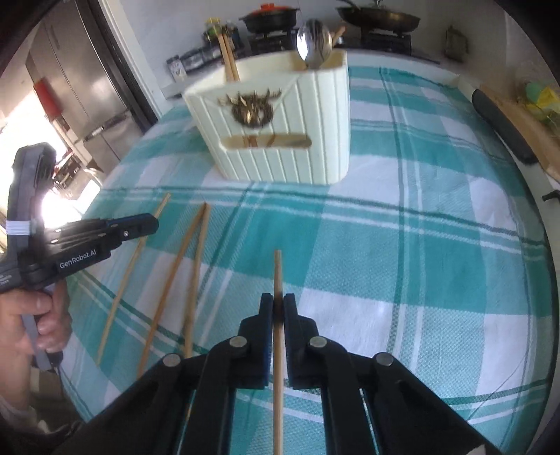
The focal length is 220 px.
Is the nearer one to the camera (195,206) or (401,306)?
(401,306)

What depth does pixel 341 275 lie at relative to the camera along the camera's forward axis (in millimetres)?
171

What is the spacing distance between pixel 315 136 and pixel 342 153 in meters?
0.037

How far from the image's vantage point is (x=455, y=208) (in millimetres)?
172

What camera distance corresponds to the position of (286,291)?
0.175 m

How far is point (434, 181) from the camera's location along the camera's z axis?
194 millimetres

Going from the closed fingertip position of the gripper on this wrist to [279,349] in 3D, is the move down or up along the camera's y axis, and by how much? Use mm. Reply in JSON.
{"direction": "down", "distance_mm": 24}

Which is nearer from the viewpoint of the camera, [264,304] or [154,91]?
[264,304]

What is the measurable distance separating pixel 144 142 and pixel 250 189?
0.424 metres

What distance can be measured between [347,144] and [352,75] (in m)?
0.408

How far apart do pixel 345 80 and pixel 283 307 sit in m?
0.175

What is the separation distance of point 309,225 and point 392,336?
124 millimetres

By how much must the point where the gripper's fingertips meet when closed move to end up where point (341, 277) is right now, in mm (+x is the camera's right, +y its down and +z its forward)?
(52, -8, 42)

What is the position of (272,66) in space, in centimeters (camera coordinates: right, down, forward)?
(-0.5, -22.8, 21.0)

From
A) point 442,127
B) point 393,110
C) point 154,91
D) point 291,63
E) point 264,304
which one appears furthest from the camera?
point 154,91

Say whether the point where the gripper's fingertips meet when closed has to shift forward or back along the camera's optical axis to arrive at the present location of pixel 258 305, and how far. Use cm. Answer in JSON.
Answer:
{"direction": "forward", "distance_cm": 4.4}

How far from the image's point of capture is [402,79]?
14.13 inches

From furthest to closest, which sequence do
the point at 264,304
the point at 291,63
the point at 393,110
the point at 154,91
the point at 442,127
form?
the point at 154,91, the point at 393,110, the point at 442,127, the point at 291,63, the point at 264,304

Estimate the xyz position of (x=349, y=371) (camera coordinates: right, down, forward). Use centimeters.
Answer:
(2.4, 4.4, 6.0)

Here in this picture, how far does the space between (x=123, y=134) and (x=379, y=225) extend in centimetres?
121.6

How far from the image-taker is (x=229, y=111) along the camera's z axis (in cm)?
16.8

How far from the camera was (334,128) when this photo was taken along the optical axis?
16.4 centimetres

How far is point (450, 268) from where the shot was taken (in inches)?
5.77

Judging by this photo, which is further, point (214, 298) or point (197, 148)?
point (197, 148)

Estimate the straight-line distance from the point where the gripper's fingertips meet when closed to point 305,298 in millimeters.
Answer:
46

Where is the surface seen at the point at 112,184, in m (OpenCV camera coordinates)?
(-0.368, -0.129, 0.367)

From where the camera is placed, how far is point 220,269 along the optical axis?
19.8cm
